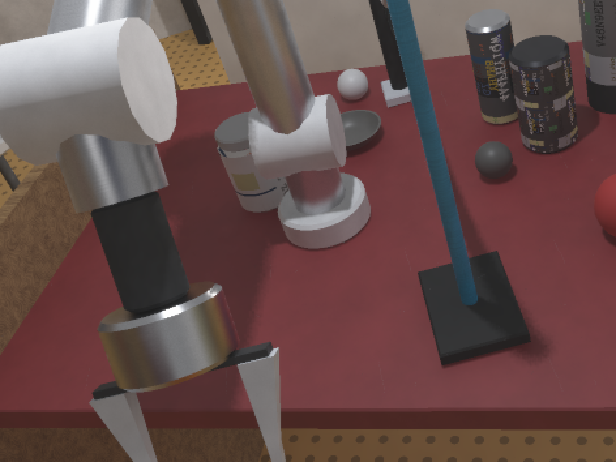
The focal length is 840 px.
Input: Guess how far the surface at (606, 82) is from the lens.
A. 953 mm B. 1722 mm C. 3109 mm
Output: A
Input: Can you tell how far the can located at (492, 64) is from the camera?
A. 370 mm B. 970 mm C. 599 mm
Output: B
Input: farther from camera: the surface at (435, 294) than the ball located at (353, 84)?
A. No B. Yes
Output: A
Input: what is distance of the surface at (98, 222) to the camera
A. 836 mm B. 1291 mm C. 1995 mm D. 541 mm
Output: D
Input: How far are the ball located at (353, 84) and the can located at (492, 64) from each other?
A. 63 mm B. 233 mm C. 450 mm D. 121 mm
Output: B
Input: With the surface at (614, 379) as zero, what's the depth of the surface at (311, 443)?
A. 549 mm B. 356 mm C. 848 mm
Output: C
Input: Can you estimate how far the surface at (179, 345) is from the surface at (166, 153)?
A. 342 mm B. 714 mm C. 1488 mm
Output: B
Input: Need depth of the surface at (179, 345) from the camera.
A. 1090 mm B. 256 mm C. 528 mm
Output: C
